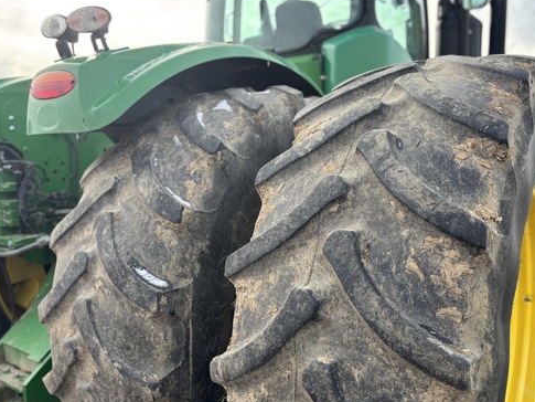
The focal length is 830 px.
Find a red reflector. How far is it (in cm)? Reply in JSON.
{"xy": [52, 84], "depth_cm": 259.3}
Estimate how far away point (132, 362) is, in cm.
241.2
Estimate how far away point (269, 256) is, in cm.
217.4
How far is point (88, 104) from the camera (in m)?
2.529
